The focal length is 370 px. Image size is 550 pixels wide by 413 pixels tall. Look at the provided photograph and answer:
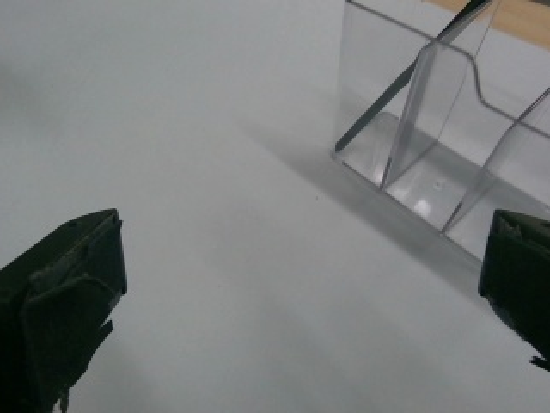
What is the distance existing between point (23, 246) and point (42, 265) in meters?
0.189

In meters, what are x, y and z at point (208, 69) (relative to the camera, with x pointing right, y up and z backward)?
(-0.053, 0.110, -0.299)

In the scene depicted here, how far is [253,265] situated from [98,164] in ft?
0.432

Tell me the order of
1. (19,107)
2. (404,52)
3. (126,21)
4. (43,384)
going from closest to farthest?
(43,384), (404,52), (19,107), (126,21)

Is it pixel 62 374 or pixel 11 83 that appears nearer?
pixel 62 374

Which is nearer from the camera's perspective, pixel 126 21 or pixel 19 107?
pixel 19 107

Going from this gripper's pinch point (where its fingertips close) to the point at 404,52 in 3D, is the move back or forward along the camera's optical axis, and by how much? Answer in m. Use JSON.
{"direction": "forward", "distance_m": 0.039}

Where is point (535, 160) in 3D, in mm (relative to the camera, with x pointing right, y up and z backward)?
(96, 17, -140)

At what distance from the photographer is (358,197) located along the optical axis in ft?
0.736

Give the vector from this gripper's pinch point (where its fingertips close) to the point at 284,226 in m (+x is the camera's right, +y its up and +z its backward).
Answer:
(-0.001, -0.005, -0.103)

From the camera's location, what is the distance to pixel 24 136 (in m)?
0.268

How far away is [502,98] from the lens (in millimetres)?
265

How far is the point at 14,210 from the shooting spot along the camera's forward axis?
232 mm

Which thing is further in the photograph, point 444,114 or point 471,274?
point 471,274

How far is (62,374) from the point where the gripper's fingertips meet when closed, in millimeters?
69

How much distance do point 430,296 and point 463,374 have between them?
3.7 centimetres

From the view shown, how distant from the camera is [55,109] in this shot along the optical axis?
0.283m

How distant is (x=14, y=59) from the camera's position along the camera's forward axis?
0.322 metres

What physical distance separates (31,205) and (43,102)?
101 mm

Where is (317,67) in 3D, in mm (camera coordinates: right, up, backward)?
(33, 108, -293)

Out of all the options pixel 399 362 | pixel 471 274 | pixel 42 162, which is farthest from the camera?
pixel 42 162

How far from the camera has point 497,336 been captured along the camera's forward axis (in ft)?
0.581

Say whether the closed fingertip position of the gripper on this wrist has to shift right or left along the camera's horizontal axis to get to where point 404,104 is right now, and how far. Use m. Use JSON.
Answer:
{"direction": "right", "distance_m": 0.052}

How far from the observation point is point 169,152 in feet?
0.828

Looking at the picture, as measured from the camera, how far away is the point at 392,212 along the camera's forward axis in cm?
21.8

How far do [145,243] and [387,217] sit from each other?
140 millimetres

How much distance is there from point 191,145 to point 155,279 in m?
0.098
